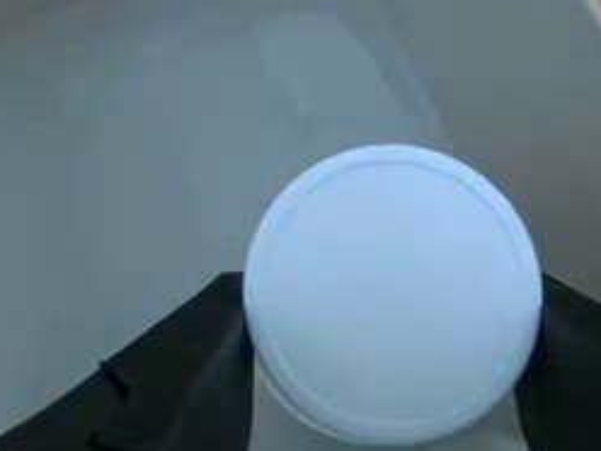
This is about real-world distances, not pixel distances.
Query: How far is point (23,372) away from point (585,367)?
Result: Roughly 5 inches
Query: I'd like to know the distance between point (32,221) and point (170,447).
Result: Roughly 5 inches
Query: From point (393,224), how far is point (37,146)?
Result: Roughly 5 inches
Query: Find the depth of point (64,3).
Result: Roughly 8 inches
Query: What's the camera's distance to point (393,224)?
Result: Roughly 4 inches
